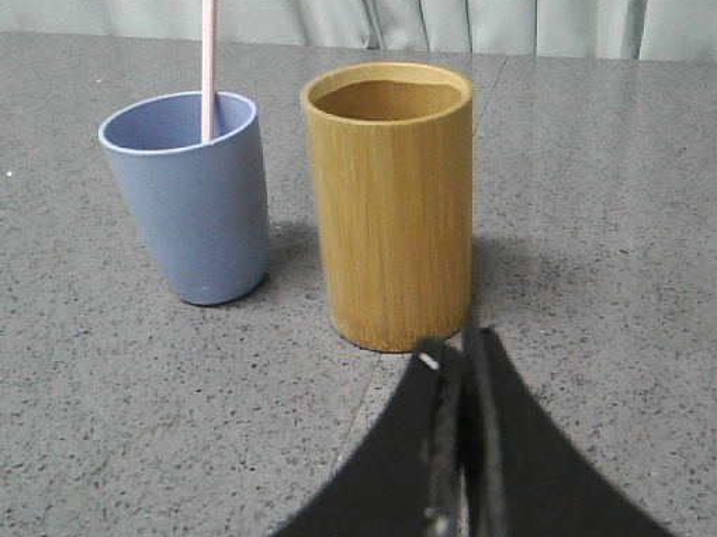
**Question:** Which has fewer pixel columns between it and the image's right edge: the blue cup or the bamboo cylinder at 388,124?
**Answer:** The bamboo cylinder

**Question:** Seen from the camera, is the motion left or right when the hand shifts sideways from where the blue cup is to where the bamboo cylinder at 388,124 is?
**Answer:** Right

